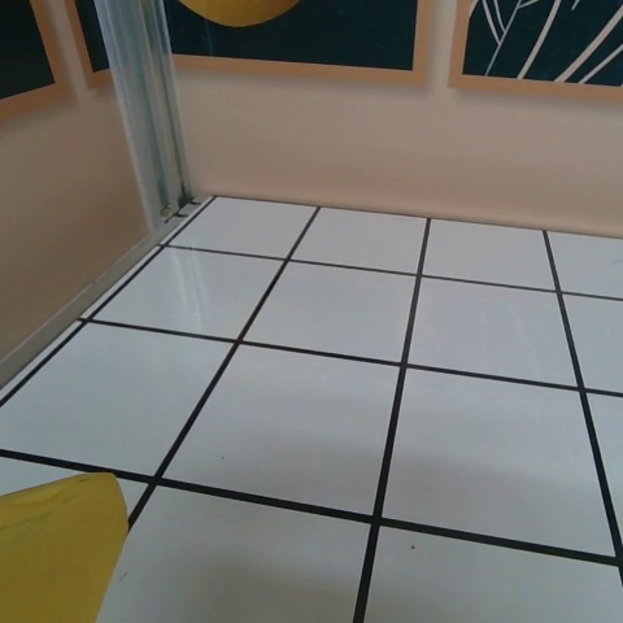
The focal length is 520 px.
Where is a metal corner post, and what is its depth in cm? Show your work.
Pixel: (146, 105)
Edge pixels: (123, 117), (176, 106)
Apparent size = √((176 − 123)² + (117 − 106)²) = 54 px
Actual size ≈ 5.0 cm
Depth = focal length × actual size / apparent size = 520 × 5.0 / 54 = 48.1 cm
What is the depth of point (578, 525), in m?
0.217
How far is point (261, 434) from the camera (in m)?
0.253
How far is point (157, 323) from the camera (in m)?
0.322
